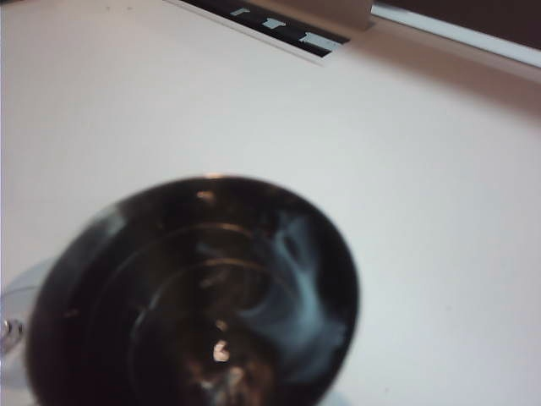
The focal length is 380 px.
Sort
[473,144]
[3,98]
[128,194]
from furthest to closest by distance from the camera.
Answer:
[3,98]
[473,144]
[128,194]

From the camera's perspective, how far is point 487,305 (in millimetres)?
234

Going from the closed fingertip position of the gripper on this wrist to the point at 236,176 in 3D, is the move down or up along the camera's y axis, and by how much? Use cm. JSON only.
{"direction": "up", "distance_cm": 5.5}

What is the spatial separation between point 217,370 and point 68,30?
1.607 ft

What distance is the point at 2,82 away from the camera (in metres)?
0.404

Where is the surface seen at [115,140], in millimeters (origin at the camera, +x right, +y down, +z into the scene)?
(-140, -53, 338)

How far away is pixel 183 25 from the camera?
1.630 ft

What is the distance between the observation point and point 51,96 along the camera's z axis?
38.5 cm

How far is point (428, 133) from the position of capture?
13.65 inches

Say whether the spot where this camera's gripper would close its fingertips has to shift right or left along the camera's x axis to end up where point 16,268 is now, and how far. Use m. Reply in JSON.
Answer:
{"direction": "left", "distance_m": 0.159}

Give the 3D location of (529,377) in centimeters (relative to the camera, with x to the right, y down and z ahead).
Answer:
(13.7, 9.4, 20.6)

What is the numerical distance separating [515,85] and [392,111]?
0.145m

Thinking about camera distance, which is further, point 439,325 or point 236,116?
point 236,116

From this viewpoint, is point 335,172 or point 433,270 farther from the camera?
point 335,172

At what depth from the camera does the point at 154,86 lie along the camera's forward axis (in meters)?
0.399

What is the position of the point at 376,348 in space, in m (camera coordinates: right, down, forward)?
(0.057, 0.082, 0.216)

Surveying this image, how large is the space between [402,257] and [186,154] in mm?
191

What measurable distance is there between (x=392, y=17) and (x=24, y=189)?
455 mm

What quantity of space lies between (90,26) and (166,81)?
0.180 meters

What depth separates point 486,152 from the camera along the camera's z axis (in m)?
0.329

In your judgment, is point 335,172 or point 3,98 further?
point 3,98

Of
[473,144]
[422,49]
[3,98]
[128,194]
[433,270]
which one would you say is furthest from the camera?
[422,49]

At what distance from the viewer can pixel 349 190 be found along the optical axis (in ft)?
0.979

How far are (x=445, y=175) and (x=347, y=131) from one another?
9.1 centimetres

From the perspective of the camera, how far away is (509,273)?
24.9 centimetres

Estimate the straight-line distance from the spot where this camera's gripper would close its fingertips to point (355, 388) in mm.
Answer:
132

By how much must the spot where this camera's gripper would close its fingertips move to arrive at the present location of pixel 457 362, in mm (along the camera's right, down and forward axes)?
(109, 51, 115)
